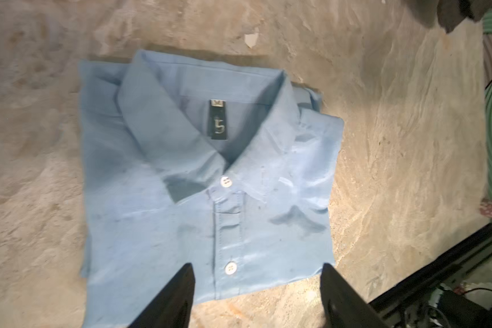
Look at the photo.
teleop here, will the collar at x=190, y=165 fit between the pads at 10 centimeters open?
no
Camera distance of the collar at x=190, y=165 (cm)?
Close to 17.4 centimeters.
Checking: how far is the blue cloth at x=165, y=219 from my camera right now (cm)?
Roughly 18.0 centimeters.
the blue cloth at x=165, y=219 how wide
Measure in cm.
Something like 25.1 centimeters.
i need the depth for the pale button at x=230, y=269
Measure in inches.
Depth: 7.4 inches.
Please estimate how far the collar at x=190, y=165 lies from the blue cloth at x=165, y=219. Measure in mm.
That's roughly 53 millimeters.
